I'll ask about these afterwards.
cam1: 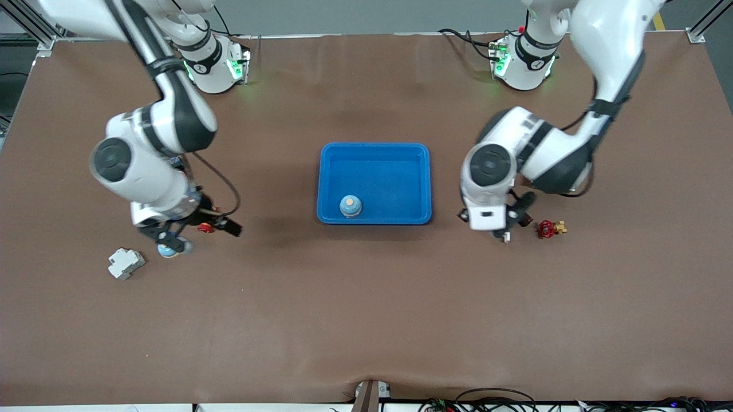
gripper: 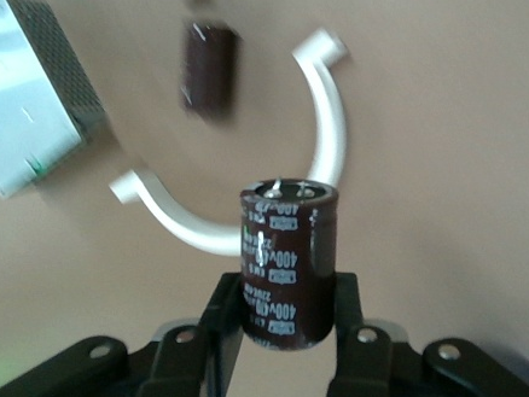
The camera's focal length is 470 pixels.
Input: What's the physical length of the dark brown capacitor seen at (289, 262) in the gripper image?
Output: 5.4 centimetres end to end.
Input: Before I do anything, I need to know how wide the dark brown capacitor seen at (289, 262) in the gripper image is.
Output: Just about 3.0 centimetres.
